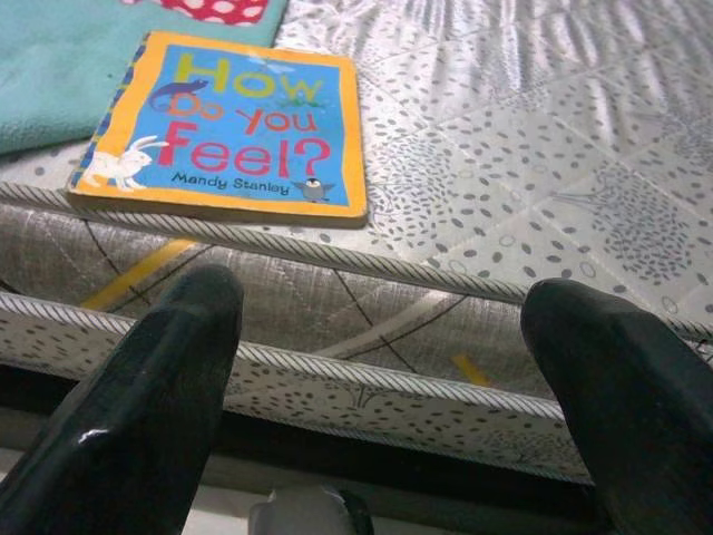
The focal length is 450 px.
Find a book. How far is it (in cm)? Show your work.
Pixel: (214, 123)
Endpoints: (108, 113), (361, 150)
Size in the image = sqrt((361 - 108)**2 + (150 - 113)**2) = 256 px
Actual size ~ 17.1 cm
Depth = focal length * actual size / size in the image = 450 * 17.1 / 256 = 30.1 cm
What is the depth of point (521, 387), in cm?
28.1
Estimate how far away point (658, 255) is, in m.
0.290
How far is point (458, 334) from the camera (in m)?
0.263
